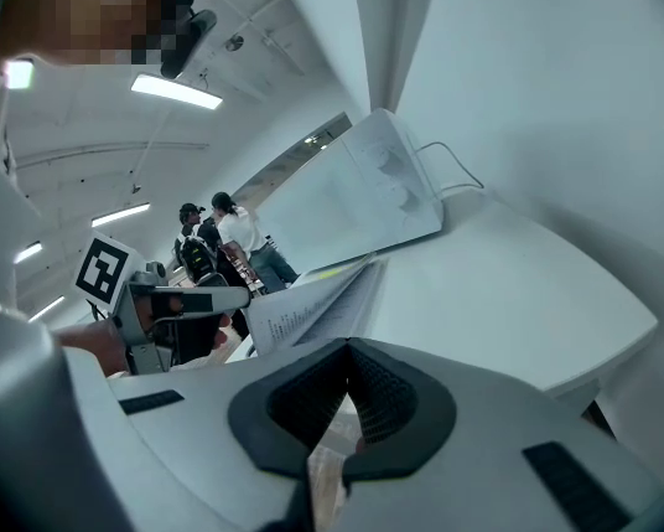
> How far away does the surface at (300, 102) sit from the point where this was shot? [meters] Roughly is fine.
2.14
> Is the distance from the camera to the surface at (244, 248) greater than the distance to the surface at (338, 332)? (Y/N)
Y.
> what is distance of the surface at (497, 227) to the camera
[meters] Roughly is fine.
0.23
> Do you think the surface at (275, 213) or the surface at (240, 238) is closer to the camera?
surface at (275, 213)
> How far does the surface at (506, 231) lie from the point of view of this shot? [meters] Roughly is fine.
0.21
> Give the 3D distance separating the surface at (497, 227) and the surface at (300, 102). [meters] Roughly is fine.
3.09
